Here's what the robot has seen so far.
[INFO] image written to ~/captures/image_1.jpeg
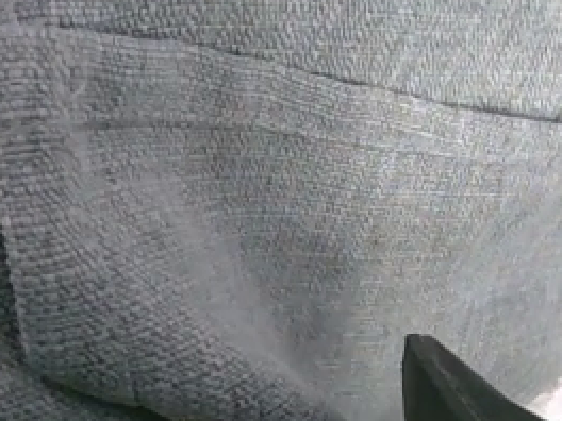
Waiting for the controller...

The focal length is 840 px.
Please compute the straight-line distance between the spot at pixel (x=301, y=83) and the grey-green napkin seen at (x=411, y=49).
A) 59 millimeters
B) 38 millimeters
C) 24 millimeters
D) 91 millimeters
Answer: C) 24 millimeters
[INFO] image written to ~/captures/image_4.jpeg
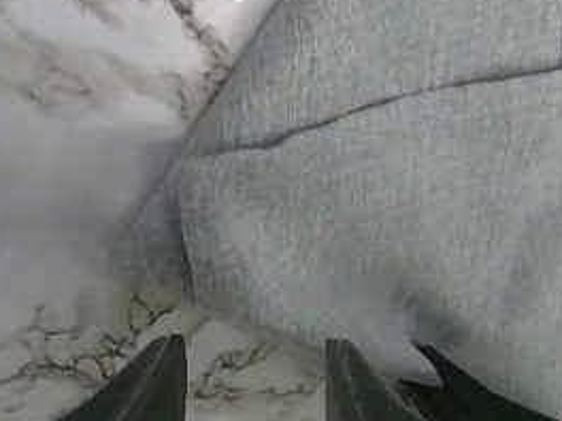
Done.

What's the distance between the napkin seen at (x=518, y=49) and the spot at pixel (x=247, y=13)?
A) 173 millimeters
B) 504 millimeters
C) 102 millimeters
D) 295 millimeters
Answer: C) 102 millimeters
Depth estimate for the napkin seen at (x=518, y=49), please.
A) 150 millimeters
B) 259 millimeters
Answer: B) 259 millimeters
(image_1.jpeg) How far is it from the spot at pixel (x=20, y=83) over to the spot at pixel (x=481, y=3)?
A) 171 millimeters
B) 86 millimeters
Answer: B) 86 millimeters
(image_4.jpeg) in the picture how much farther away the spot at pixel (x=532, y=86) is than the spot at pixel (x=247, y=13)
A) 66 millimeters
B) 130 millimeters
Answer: A) 66 millimeters
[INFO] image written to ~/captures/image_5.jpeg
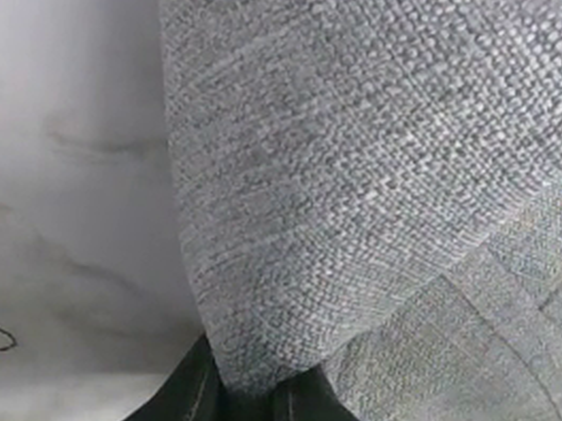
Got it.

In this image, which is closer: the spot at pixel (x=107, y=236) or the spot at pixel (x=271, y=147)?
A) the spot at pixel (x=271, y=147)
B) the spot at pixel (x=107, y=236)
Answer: A) the spot at pixel (x=271, y=147)
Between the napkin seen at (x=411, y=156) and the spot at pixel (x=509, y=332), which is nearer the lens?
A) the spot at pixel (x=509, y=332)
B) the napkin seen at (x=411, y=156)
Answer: B) the napkin seen at (x=411, y=156)
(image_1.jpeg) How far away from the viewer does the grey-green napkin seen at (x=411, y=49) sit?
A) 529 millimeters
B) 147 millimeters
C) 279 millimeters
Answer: B) 147 millimeters
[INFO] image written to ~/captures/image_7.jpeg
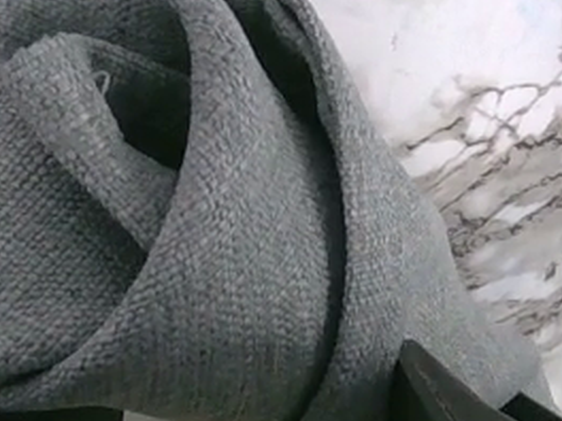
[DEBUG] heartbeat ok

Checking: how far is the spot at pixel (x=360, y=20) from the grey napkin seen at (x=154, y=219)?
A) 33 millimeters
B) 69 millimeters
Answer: B) 69 millimeters
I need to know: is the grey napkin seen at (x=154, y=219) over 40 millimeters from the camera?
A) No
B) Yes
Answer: B) Yes
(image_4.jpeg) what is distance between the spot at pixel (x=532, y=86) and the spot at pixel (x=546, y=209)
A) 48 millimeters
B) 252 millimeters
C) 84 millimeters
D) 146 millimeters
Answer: A) 48 millimeters
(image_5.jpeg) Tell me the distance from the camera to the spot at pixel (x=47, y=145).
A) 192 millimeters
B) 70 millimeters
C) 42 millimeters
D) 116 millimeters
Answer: D) 116 millimeters
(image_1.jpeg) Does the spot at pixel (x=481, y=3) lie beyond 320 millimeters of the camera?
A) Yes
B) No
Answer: B) No
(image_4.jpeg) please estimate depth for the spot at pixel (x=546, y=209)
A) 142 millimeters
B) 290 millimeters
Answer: B) 290 millimeters
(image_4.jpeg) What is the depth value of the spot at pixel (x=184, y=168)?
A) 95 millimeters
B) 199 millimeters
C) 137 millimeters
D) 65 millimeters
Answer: B) 199 millimeters
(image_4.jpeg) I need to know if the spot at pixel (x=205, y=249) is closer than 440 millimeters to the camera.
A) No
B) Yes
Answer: B) Yes
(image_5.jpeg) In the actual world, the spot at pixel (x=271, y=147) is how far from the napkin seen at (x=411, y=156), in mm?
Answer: 18 millimeters
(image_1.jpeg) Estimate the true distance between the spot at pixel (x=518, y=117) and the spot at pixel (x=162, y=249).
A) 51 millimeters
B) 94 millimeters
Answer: B) 94 millimeters
